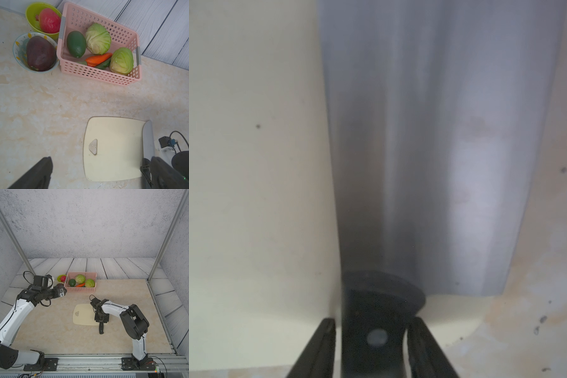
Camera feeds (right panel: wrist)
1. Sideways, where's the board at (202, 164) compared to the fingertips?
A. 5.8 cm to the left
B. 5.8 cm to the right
A.
